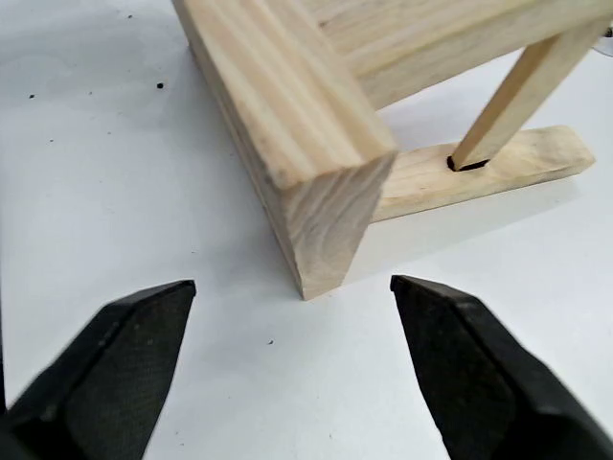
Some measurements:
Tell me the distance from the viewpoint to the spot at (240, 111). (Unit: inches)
I'd say 3 inches.
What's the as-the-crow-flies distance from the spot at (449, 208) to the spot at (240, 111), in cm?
17 centimeters or so.
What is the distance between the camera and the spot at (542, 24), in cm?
9 centimeters or so.
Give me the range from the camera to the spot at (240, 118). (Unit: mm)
It's 67 millimeters away.
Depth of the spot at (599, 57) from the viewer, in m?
The spot at (599, 57) sits about 0.24 meters away.
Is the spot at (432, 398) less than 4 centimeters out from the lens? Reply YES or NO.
NO
